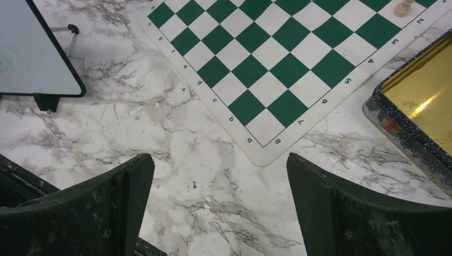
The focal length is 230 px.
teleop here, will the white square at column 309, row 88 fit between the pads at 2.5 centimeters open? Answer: no
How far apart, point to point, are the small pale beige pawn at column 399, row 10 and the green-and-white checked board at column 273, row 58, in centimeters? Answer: 16.0 centimeters
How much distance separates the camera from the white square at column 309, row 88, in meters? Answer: 0.291 meters
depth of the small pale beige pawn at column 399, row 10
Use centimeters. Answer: 28.0 centimeters
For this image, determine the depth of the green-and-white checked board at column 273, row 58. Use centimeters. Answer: 31.2 centimeters
